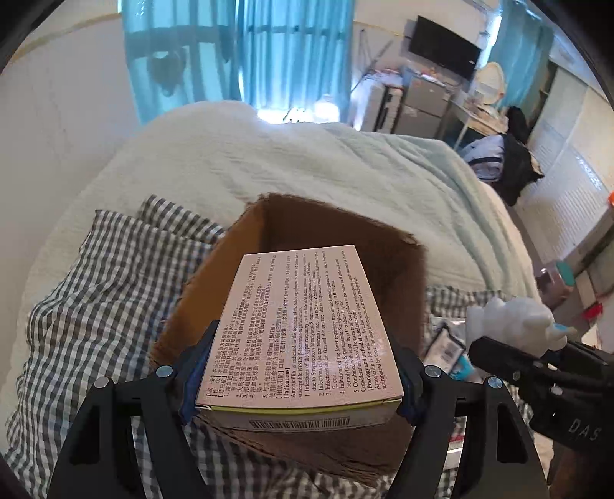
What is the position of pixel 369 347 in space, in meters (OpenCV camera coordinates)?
(0.027, 0.033, 0.085)

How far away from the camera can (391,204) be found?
1.542ft

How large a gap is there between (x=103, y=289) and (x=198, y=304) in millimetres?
196

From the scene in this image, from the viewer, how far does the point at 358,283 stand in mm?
120

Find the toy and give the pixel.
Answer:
(514, 319)

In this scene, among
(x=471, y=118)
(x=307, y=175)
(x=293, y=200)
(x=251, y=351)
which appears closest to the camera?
(x=251, y=351)

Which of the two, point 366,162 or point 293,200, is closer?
point 293,200

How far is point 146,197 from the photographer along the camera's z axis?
1.245 feet

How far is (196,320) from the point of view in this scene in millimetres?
217

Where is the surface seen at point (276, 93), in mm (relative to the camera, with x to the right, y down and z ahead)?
(-215, -1621, 1839)

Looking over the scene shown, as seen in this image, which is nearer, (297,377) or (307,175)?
(297,377)

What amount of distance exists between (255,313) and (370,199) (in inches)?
17.04

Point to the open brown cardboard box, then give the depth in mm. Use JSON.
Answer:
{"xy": [214, 268], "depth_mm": 234}

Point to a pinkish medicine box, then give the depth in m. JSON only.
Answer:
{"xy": [302, 319], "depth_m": 0.102}

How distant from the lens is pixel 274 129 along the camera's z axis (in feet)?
1.897

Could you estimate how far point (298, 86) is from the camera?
176.3 cm

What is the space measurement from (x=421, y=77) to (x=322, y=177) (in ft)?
5.643

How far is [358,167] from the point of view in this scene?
0.532m

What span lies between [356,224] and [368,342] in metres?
0.223

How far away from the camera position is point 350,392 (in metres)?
0.069
